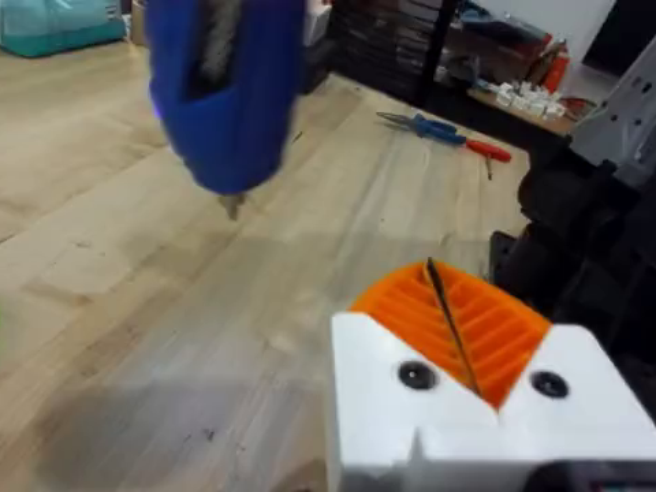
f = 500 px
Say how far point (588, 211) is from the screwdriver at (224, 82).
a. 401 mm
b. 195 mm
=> a.
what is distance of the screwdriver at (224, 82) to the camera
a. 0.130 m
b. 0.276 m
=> a.
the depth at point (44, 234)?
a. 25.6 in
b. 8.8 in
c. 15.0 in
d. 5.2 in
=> c.
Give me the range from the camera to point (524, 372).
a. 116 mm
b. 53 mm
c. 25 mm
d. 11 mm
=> a.
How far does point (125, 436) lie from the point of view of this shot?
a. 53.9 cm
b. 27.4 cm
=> b.
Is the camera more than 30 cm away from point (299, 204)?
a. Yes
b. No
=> a.
